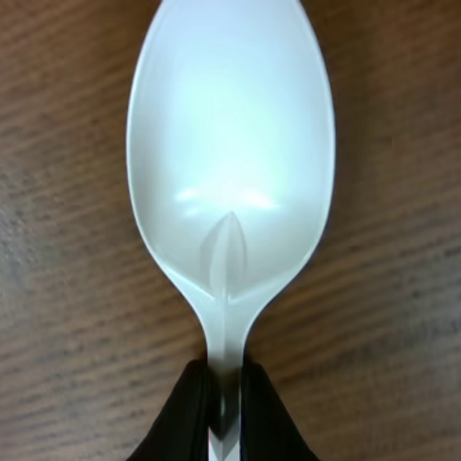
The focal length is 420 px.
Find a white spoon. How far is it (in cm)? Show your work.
Position in the image: (232, 136)
Endpoints: (140, 229), (322, 229)
Size in the image = 322 − 140 = 182 px
Physical size ≈ 3.8 cm
Distance = focal length × physical size ÷ size in the image = 420 × 3.8 ÷ 182 = 8.8 cm
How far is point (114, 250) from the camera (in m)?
0.091
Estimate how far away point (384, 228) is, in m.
0.089
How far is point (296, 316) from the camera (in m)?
0.094
